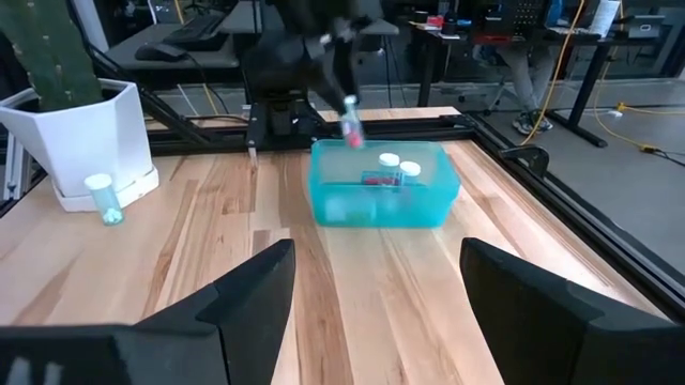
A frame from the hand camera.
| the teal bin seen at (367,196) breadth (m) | 0.176 |
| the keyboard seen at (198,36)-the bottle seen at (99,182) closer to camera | bottle |
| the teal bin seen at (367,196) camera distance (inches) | 16.1 |
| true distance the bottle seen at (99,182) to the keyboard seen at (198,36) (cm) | 71.4 |
